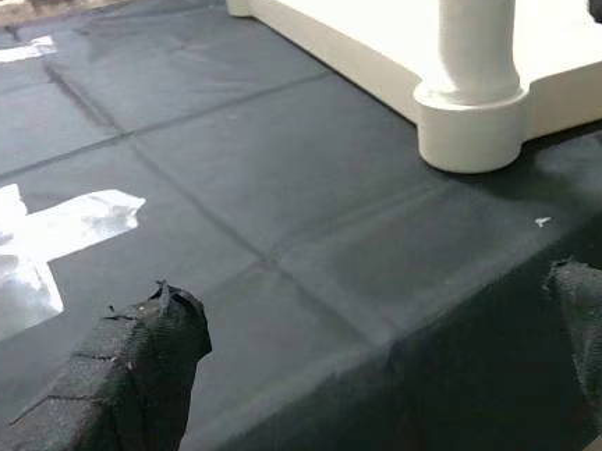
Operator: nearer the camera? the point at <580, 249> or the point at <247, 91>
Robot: The point at <580, 249>
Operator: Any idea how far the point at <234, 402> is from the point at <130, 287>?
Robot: Around 8.7 centimetres
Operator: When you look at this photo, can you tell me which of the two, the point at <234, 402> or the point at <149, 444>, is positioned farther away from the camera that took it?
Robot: The point at <234, 402>
